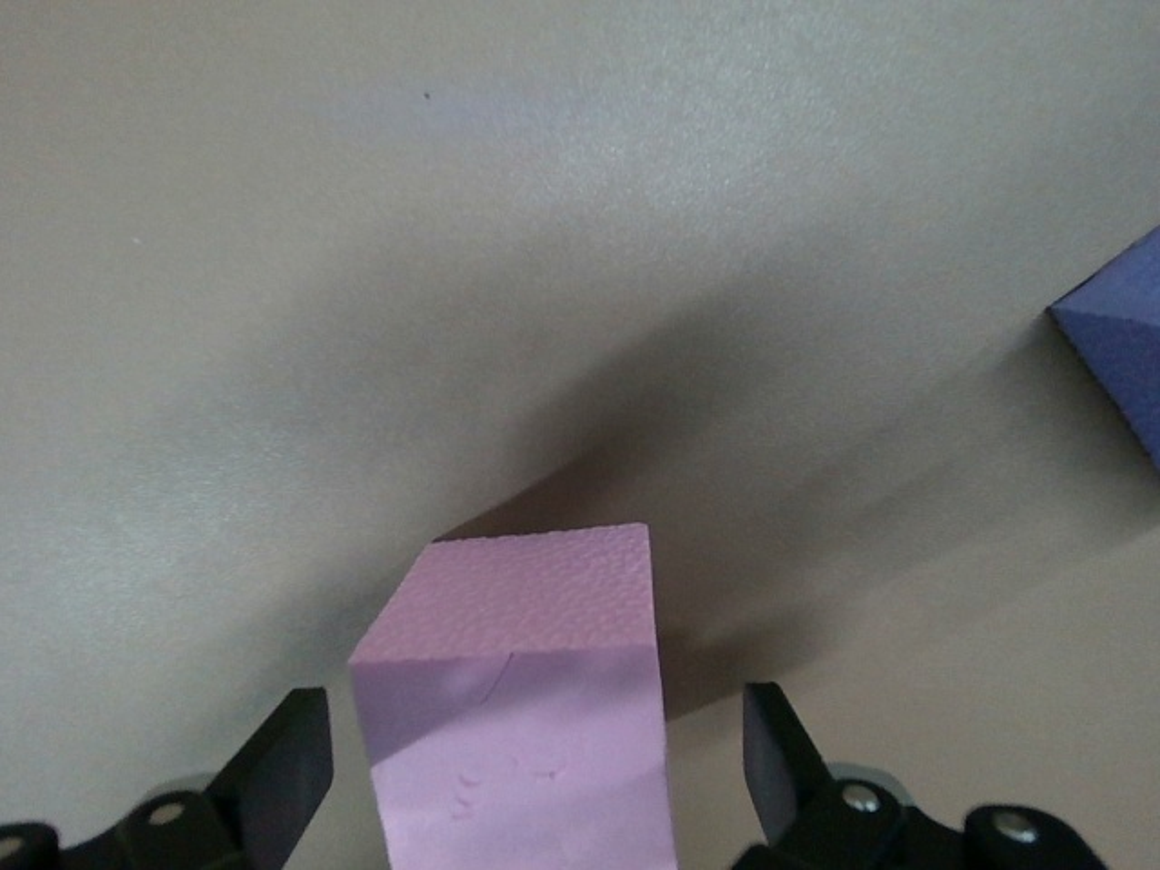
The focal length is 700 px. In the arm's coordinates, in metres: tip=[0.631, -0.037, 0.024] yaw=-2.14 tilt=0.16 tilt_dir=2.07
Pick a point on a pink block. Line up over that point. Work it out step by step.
Pink block: pixel (504, 675)
Where the gripper would land: (537, 693)
Offset right in the picture ≈ -0.002 m
Offset up in the picture ≈ 0.025 m
Picture right, in the arm's axes = (cos(yaw), sin(yaw)) = (cos(-2.14), sin(-2.14)) = (-0.539, -0.842)
Picture up, in the arm's axes = (-sin(yaw), cos(yaw)) = (0.842, -0.539)
Move = offset right · picture right + offset up · picture up = -0.002 · (-0.539, -0.842) + 0.025 · (0.842, -0.539) = (0.022, -0.012) m
Goal = tip + move = (0.631, -0.037) + (0.022, -0.012) = (0.653, -0.049) m
Distance to move = √(0.022² + (-0.012)²) = 0.025 m
Lined up before moving (within 0.02 m)? 0.025 ≥ 0.02, so no
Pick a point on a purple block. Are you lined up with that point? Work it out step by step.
Purple block: pixel (1110, 316)
Where the gripper would land: (537, 693)
Offset right in the picture ≈ 0.119 m
Offset up in the picture ≈ 0.085 m
Picture right, in the arm's axes = (cos(yaw), sin(yaw)) = (cos(-2.14), sin(-2.14)) = (-0.539, -0.842)
Picture up, in the arm's axes = (-sin(yaw), cos(yaw)) = (0.842, -0.539)
Move = offset right · picture right + offset up · picture up = 0.119 · (-0.539, -0.842) + 0.085 · (0.842, -0.539) = (0.007, -0.146) m
Goal = tip + move = (0.631, -0.037) + (0.007, -0.146) = (0.638, -0.183) m
Distance to move = √(0.007² + (-0.146)²) = 0.146 m
Lined up (within 0.02 m)? 0.146 ≥ 0.02, so no
